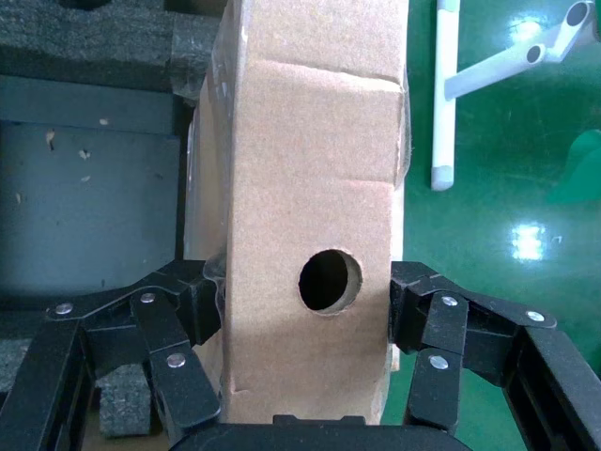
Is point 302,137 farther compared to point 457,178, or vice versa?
point 457,178

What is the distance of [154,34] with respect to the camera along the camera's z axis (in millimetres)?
314

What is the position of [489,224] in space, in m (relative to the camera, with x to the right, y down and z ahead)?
(0.230, -0.002, 0.513)

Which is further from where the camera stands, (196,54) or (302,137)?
(196,54)

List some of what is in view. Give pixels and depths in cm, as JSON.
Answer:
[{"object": "cardboard box", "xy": [310, 170], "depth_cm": 11.8}]

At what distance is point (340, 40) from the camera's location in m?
0.12

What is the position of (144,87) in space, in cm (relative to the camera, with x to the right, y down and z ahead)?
(-14.8, -13.0, 37.9)

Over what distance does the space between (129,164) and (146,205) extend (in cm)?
4.4

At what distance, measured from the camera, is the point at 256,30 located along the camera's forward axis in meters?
0.11

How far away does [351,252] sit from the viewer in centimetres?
12.4

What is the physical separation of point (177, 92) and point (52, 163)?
0.480ft

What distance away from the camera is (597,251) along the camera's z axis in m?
0.56

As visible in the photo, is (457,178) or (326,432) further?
(457,178)

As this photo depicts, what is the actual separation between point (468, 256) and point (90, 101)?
451mm

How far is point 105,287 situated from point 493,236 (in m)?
0.45

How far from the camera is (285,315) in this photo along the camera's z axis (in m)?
0.12

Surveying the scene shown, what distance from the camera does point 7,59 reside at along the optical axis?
0.31m

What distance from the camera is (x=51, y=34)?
0.29m
